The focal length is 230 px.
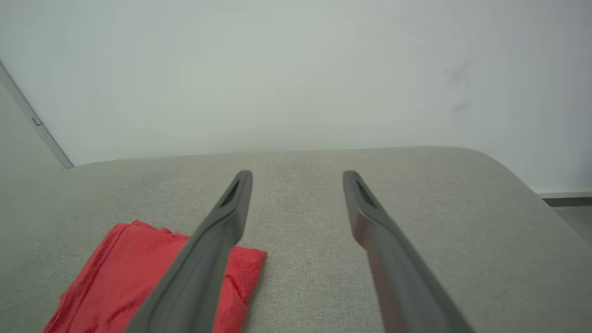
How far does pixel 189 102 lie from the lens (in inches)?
26.98

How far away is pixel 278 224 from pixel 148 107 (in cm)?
65.3

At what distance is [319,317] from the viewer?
22.7cm

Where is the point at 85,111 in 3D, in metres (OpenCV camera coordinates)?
(-0.735, -0.193, 0.756)

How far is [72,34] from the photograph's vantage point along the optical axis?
61.8cm

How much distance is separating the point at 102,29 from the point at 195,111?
1.078ft

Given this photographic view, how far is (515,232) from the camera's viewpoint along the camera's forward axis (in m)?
0.29

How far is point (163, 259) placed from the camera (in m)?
0.28

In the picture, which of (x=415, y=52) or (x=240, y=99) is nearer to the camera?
(x=415, y=52)

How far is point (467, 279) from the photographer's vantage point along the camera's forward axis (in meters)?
0.24

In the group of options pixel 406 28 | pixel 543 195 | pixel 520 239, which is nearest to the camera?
pixel 520 239

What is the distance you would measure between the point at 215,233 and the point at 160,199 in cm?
41.1

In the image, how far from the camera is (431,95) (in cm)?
59.5

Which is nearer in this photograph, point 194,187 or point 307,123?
point 194,187

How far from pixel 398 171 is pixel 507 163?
51.3 centimetres

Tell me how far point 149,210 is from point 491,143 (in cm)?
86.8

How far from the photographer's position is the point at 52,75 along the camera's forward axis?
69.8 centimetres

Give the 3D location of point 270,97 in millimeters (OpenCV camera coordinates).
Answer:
(-74, -198, 649)

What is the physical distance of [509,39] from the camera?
1.660ft

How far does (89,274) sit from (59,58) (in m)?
0.80

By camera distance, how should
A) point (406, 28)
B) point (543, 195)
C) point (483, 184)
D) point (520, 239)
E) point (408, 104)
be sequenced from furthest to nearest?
point (543, 195), point (408, 104), point (406, 28), point (483, 184), point (520, 239)

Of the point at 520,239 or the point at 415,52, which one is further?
the point at 415,52

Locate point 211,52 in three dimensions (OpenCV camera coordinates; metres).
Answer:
(-0.229, -0.309, 0.602)
